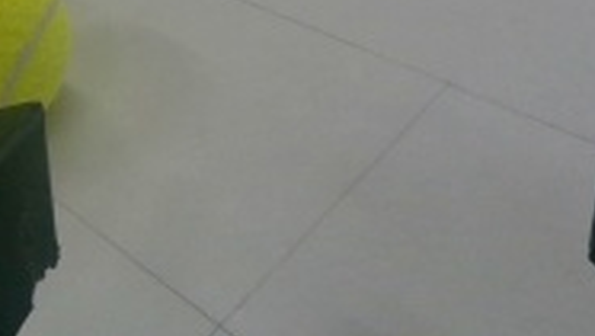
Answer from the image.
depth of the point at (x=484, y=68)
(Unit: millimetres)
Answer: 198
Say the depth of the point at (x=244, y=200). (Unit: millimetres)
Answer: 172
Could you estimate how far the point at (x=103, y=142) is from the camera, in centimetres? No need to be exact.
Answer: 19
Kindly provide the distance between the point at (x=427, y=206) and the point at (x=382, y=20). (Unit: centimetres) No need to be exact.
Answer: 7
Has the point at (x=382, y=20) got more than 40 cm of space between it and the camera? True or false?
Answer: false
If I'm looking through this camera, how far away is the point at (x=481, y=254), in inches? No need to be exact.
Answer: 6
